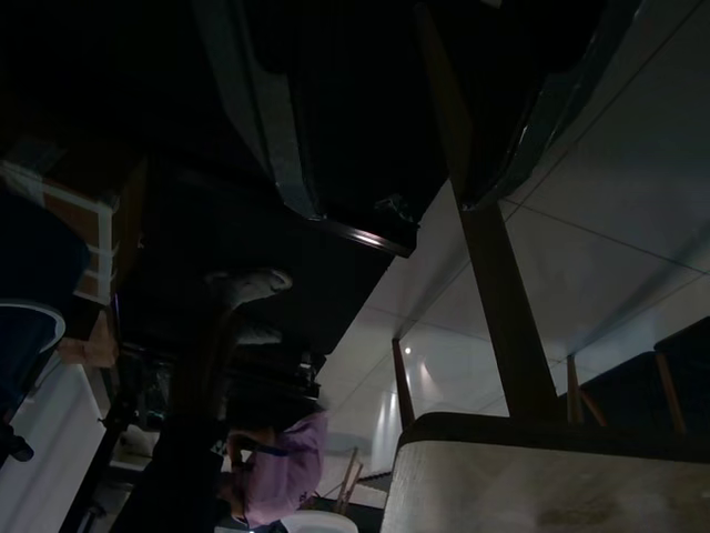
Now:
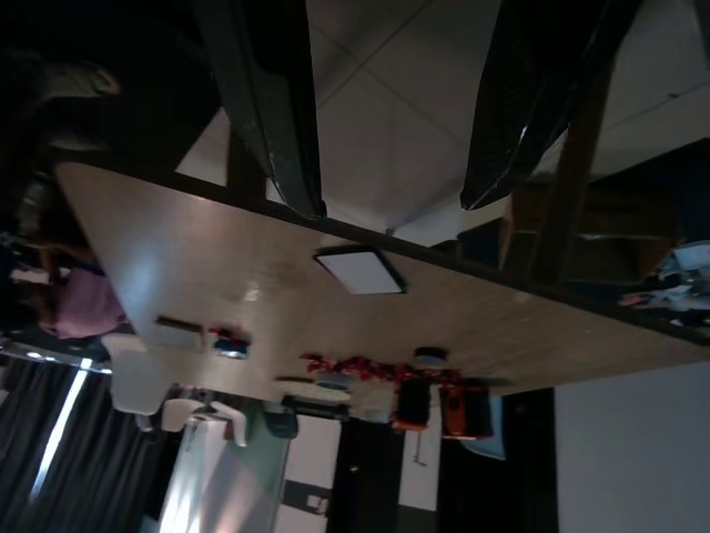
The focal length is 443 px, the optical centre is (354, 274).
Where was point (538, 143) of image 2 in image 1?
on the gripper
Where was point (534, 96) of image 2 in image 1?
on the gripper
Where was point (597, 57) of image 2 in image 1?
on the gripper
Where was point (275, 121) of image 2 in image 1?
on the gripper
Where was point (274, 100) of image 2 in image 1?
on the gripper
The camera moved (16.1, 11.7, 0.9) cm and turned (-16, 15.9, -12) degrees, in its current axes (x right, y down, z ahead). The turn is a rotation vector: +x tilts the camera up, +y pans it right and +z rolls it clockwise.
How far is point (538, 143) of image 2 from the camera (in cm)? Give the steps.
Match in image 1: it moves with the camera, so can't triangulate
Estimated depth ≈ 7.6 cm
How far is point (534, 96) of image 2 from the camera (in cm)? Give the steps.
Match in image 1: it moves with the camera, so can't triangulate
Estimated depth ≈ 7.0 cm
